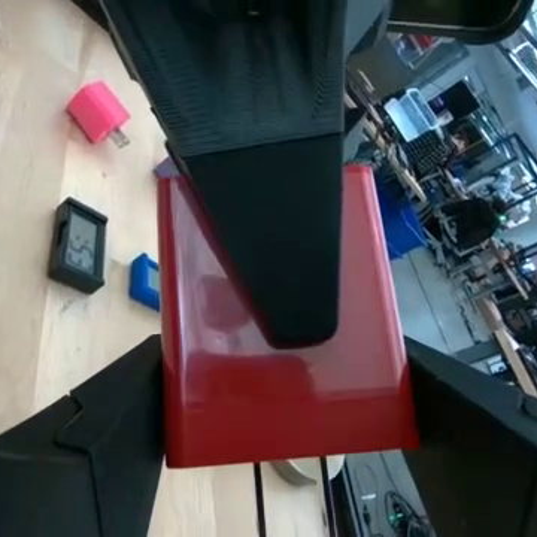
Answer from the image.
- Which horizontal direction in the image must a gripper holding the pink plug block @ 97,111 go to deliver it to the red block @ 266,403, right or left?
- Right
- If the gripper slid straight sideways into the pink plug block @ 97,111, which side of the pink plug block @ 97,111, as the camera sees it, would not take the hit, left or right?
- Left
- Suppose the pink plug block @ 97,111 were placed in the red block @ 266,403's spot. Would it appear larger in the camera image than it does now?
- Yes
